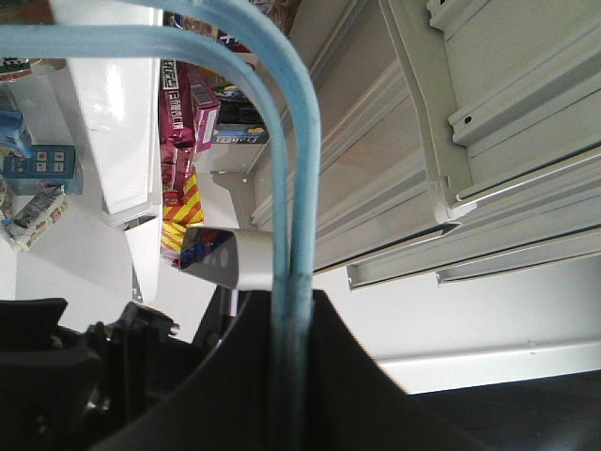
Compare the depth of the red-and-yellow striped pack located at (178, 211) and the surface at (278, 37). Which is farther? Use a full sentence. Of the red-and-yellow striped pack located at (178, 211) and the surface at (278, 37), the more remote from the camera is the red-and-yellow striped pack located at (178, 211).
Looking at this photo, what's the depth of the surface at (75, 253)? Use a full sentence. From the look of it, the surface at (75, 253) is 1.277 meters from the camera.
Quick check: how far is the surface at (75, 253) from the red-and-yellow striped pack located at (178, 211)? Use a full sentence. Measured point to point, the surface at (75, 253) and the red-and-yellow striped pack located at (178, 211) are 0.809 meters apart.
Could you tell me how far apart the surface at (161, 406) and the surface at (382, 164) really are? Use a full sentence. The surface at (382, 164) lies at a distance from the surface at (161, 406) of about 0.527 meters.
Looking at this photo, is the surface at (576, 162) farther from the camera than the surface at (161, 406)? Yes.
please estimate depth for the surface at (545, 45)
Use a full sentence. Looking through the camera, the surface at (545, 45) is about 0.344 meters away.
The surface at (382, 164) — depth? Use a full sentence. Looking through the camera, the surface at (382, 164) is about 0.573 meters away.
